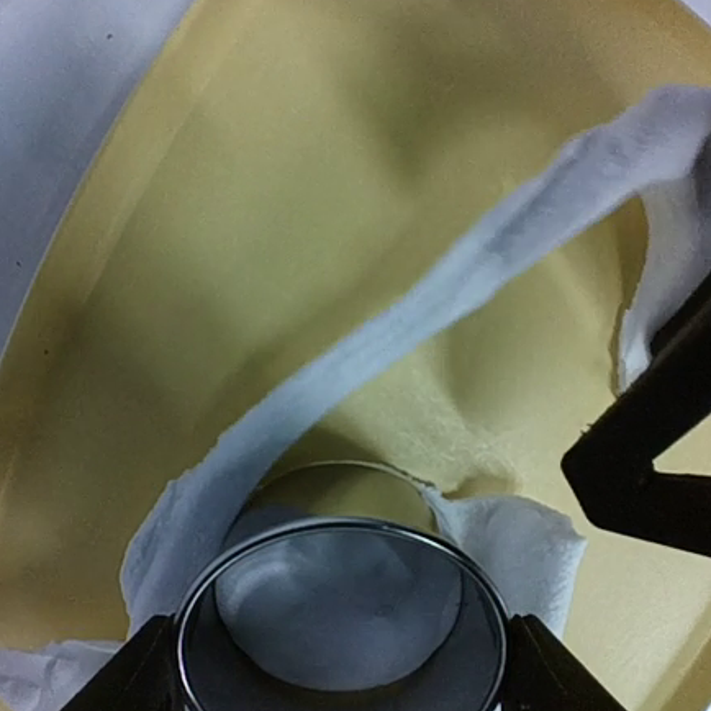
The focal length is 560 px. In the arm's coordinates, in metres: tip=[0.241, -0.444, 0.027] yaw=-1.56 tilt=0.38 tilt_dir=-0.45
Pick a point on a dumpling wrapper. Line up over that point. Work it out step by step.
Dumpling wrapper: pixel (331, 606)
Going straight down, the gripper lands at: (338, 598)
Error right in the image ≈ -0.001 m
Error up in the image ≈ -0.003 m
Image right, in the arm's axes = (cos(yaw), sin(yaw)) = (cos(-1.56), sin(-1.56)) = (0.011, -1.000)
Image up, in the arm's axes = (-sin(yaw), cos(yaw)) = (1.000, 0.011)
Move = error right * image right + error up * image up = -0.001 * (0.011, -1.000) + (-0.003) * (1.000, 0.011) = (-0.003, 0.001) m
Target = tip + move = (0.241, -0.444) + (-0.003, 0.001) = (0.238, -0.443) m
Distance to move = sqrt((-0.003)^2 + 0.001^2) = 0.003 m
Lined up to begin with (within 0.02 m)? 0.003 < 0.02, so yes
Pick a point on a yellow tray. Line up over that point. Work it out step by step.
Yellow tray: pixel (280, 158)
Going straight down, the gripper lands at: (338, 598)
Error right in the image ≈ -0.009 m
Error up in the image ≈ 0.091 m
Image right, in the arm's axes = (cos(yaw), sin(yaw)) = (cos(-1.56), sin(-1.56)) = (0.011, -1.000)
Image up, in the arm's axes = (-sin(yaw), cos(yaw)) = (1.000, 0.011)
Move = error right * image right + error up * image up = -0.009 * (0.011, -1.000) + 0.091 * (1.000, 0.011) = (0.091, 0.010) m
Target = tip + move = (0.241, -0.444) + (0.091, 0.010) = (0.332, -0.434) m
Distance to move = sqrt(0.091^2 + 0.010^2) = 0.092 m
Lined up to begin with (within 0.02 m)? 0.092 >= 0.02, so no
